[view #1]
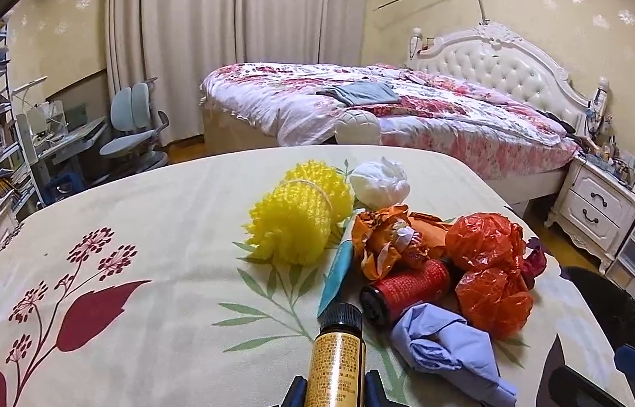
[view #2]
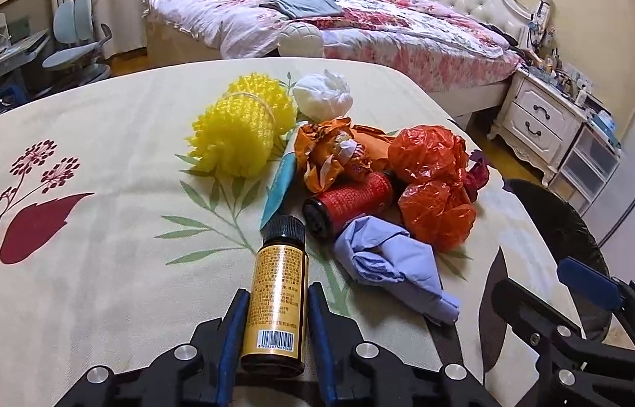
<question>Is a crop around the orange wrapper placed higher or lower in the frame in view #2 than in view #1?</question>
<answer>higher</answer>
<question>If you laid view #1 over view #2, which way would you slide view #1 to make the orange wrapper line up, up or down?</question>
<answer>up</answer>
